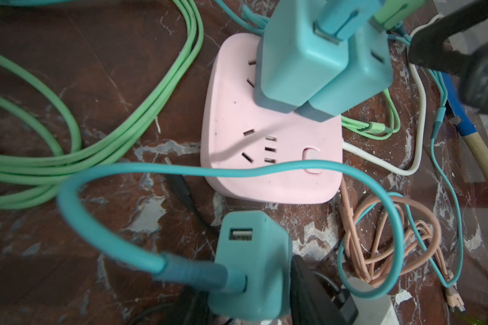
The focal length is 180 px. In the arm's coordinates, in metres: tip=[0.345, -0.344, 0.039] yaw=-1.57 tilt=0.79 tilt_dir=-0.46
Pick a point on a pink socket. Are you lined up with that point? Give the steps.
Pink socket: pixel (270, 157)
Spot straight below the gripper: (252, 267)
Gap right in the image ~ 0.010 m
Gap up in the image ~ 0.055 m
Image right, in the arm's axes = (cos(yaw), sin(yaw)) = (cos(-1.57), sin(-1.57)) = (0.001, -1.000)
Image up, in the arm's axes = (-sin(yaw), cos(yaw)) = (1.000, 0.001)
Move = gap right * image right + gap up * image up = 0.010 * (0.001, -1.000) + 0.055 * (1.000, 0.001) = (0.055, -0.010) m
New position = tip + move = (0.345, -0.344) + (0.055, -0.010) = (0.400, -0.354) m
Distance to move = sqrt(0.055**2 + (-0.010)**2) = 0.056 m
Lined up (within 0.02 m)? 0.056 >= 0.02, so no
